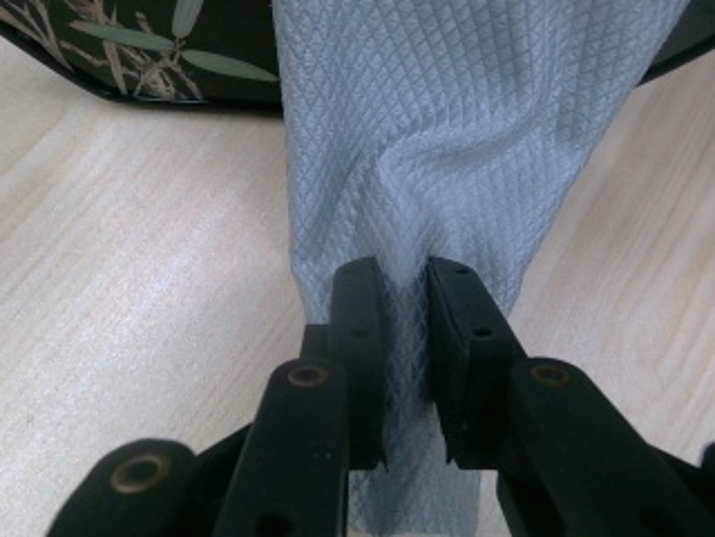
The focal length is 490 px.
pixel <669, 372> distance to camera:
5.3 inches.
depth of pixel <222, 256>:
4.6 inches.
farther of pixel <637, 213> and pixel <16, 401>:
Pixel <637, 213>.
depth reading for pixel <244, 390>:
4.5 inches.
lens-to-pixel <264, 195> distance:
4.8 inches.
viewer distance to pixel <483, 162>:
3.9 inches.
